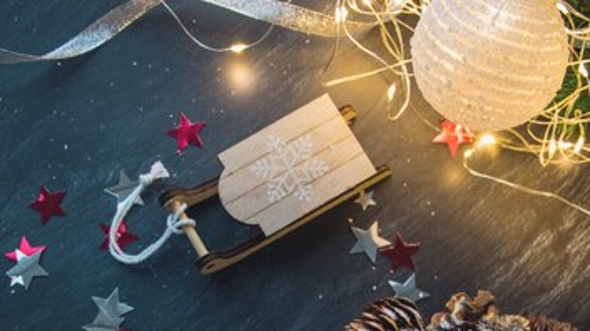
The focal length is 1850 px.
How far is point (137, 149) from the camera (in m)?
0.980
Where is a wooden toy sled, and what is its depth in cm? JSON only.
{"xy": [281, 179], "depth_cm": 96.1}
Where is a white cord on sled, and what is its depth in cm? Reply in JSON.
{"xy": [126, 208], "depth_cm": 96.8}
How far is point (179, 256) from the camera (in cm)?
96.9
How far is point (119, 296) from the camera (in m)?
0.965
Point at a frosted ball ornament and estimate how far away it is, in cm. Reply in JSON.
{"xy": [490, 50], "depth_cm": 88.0}
